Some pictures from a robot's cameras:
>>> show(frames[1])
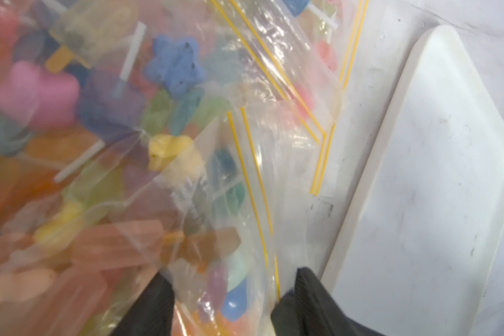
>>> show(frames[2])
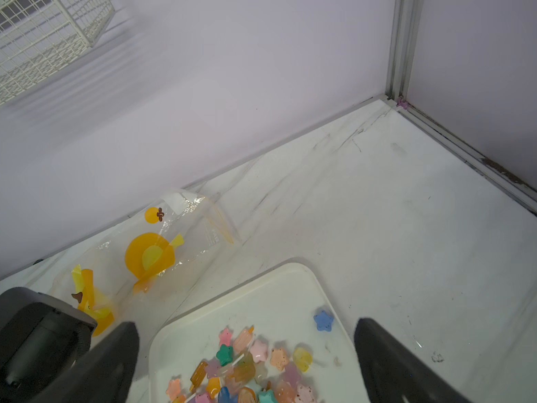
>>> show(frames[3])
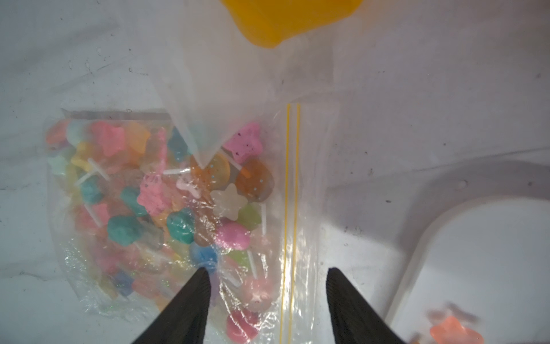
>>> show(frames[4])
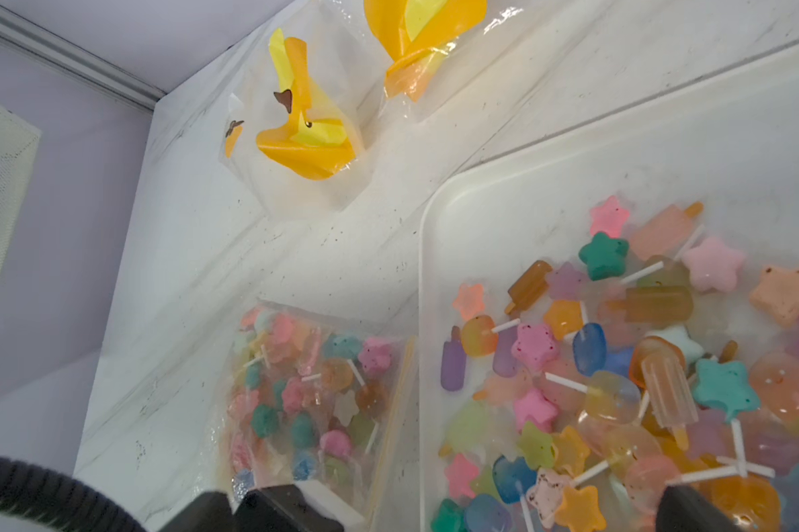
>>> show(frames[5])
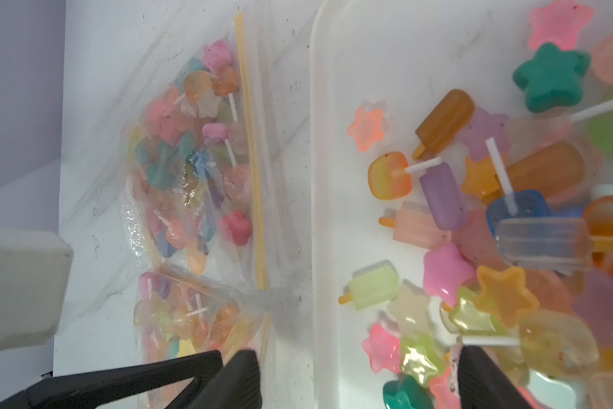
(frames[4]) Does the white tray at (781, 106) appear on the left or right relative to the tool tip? Right.
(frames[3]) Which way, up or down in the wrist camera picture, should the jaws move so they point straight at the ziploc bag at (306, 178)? Up.
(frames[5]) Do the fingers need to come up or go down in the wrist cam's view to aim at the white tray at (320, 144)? Up.
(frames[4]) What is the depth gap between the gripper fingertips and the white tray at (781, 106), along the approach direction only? 0.15 metres.
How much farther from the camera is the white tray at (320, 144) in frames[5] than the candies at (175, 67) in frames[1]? 0.09 metres.
